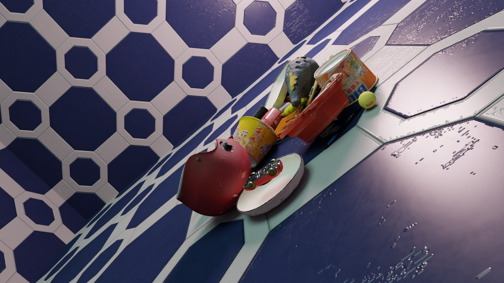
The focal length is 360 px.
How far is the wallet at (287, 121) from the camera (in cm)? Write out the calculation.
Edge pixels: (300, 106), (278, 140)
Real size ≈ 13.1 cm
Apparent size = sqrt((300 - 278)^2 + (140 - 106)^2) = 40 px
Depth = focal length * real size / apparent size = 360 * 13.1 / 40 = 117.9 cm
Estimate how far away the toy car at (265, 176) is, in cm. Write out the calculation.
Edge pixels: (244, 188), (282, 162)
Real size ≈ 10.4 cm
Apparent size = sqrt((282 - 244)^2 + (188 - 162)^2) = 46 px
Depth = focal length * real size / apparent size = 360 * 10.4 / 46 = 81.4 cm
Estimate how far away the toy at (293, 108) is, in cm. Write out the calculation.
Edge pixels: (281, 114), (308, 98)
Real size ≈ 10.7 cm
Apparent size = sqrt((308 - 281)^2 + (114 - 98)^2) = 31 px
Depth = focal length * real size / apparent size = 360 * 10.7 / 31 = 124.3 cm
